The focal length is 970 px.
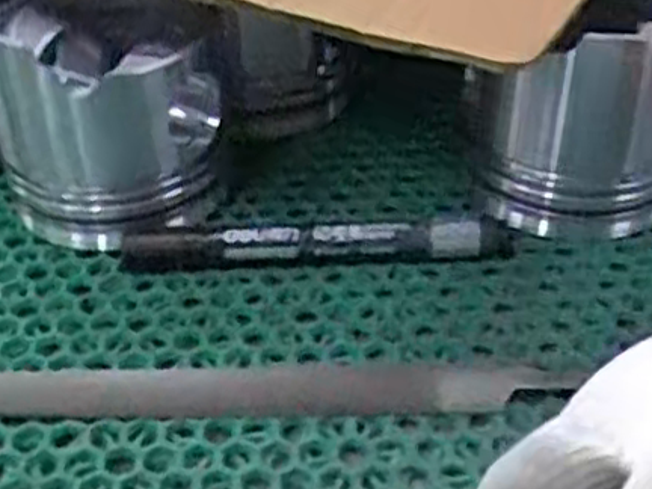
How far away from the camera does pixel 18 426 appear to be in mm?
312

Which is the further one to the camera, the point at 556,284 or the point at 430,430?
the point at 556,284

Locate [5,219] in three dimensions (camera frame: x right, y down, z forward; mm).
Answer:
(-129, -10, 393)

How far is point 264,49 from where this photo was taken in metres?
0.419

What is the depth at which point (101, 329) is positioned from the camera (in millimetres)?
345

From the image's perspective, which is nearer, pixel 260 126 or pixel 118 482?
pixel 118 482

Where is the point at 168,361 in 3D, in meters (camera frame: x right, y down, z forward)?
(-0.054, 0.040, 0.334)

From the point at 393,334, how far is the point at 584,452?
0.168 m

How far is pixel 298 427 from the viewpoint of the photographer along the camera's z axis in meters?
0.314

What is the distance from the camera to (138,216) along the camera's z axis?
383 mm

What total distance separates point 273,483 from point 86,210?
0.139 metres

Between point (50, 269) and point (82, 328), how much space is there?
3.6cm

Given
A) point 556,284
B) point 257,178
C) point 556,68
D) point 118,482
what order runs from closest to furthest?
point 118,482
point 556,68
point 556,284
point 257,178

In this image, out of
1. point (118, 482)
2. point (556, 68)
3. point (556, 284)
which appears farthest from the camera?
point (556, 284)

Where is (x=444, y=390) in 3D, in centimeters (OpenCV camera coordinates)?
(3.9, 4.7, 31.9)

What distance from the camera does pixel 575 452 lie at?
0.586 feet

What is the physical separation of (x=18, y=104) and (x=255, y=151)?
0.108 m

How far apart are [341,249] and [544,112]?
0.088m

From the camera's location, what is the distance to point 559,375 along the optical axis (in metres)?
0.325

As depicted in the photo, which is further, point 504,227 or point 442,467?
point 504,227

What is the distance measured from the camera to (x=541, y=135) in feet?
1.148

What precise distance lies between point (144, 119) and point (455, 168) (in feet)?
0.414

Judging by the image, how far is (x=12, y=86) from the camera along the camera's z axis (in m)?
0.345
